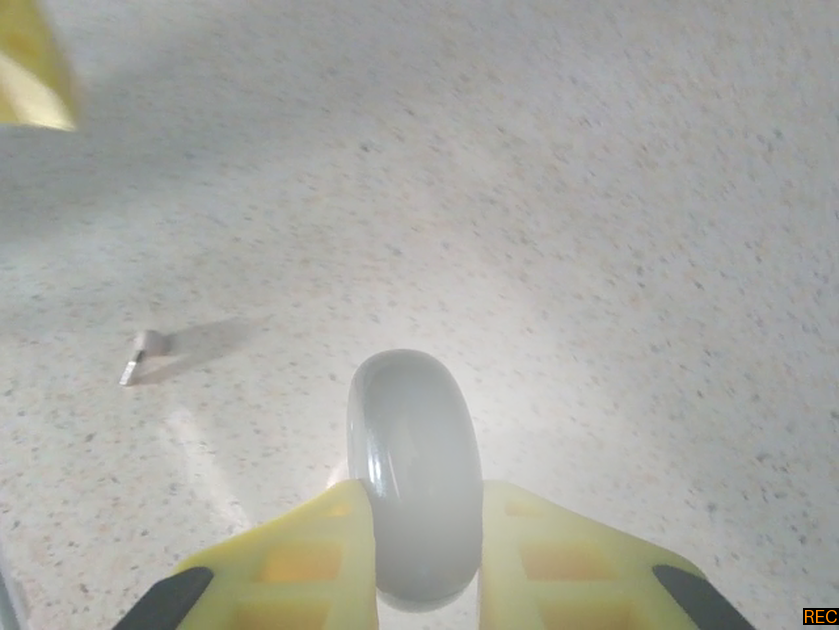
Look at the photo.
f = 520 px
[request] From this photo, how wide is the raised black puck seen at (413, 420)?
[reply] Looks like 19 millimetres.
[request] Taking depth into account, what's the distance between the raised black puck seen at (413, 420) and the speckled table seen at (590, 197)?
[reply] Close to 219 millimetres.
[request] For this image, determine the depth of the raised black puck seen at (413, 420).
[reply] Close to 87 millimetres.
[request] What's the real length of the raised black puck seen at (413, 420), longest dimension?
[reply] I make the raised black puck seen at (413, 420) about 45 millimetres.
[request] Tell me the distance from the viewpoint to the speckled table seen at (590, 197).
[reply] I'd say 269 millimetres.
